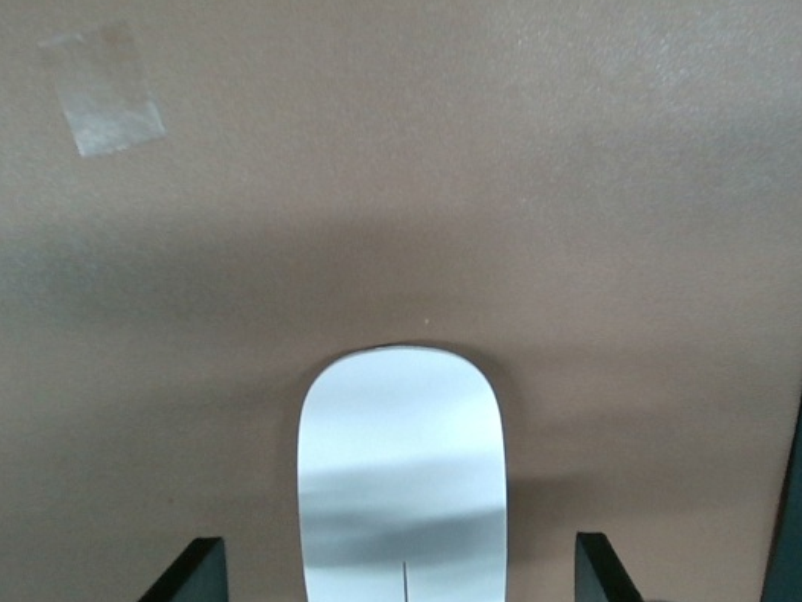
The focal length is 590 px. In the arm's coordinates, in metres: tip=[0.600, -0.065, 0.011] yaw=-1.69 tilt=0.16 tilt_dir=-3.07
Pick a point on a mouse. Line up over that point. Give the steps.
Mouse: pixel (401, 517)
Where the gripper would land: (404, 532)
Offset right in the image ≈ -0.001 m
Offset up in the image ≈ 0.005 m
Image right, in the arm's axes = (cos(yaw), sin(yaw)) = (cos(-1.69), sin(-1.69)) = (-0.119, -0.993)
Image up, in the arm's axes = (-sin(yaw), cos(yaw)) = (0.993, -0.119)
Move = offset right × image right + offset up × image up = -0.001 × (-0.119, -0.993) + 0.005 × (0.993, -0.119) = (0.005, 0.000) m
New position = tip + move = (0.600, -0.065) + (0.005, 0.000) = (0.605, -0.065) m
Length of the move = √(0.005² + 0.000²) = 0.005 m
Already lined up (within 0.02 m)? 0.005 < 0.02, so yes
